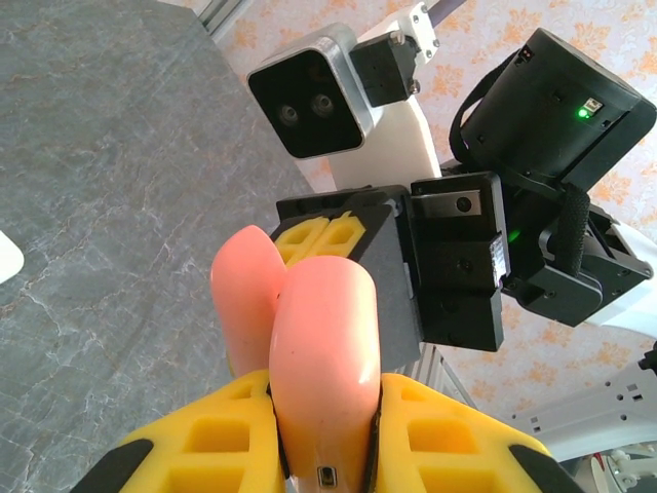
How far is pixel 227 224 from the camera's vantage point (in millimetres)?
516

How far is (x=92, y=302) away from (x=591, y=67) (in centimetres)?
37.2

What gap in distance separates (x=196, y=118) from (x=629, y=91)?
1.673ft

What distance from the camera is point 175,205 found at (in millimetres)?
460

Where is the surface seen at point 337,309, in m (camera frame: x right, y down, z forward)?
(0.002, 0.011, 0.073)

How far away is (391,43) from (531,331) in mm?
760

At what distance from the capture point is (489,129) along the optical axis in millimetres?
201

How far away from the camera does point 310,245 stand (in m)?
0.14

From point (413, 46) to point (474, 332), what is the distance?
0.366ft

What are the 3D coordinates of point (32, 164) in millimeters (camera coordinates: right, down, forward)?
(-256, -73, 351)

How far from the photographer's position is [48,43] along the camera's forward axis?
424mm

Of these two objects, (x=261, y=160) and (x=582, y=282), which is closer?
(x=582, y=282)

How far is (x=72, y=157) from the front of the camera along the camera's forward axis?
0.39 m

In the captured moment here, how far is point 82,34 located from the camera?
468mm

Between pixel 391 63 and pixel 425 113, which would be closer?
pixel 391 63

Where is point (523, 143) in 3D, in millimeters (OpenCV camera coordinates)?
(96, -50, 193)

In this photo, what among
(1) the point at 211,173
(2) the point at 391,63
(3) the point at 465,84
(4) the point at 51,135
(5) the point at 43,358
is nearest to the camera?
(2) the point at 391,63

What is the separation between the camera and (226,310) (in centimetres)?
9.4

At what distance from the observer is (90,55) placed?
462 mm

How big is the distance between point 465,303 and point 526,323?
0.70 metres

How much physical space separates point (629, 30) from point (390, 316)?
657 millimetres

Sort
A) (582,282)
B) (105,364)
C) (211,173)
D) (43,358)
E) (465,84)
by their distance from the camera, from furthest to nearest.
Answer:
(465,84) > (211,173) > (105,364) > (43,358) > (582,282)

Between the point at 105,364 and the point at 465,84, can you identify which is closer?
the point at 105,364
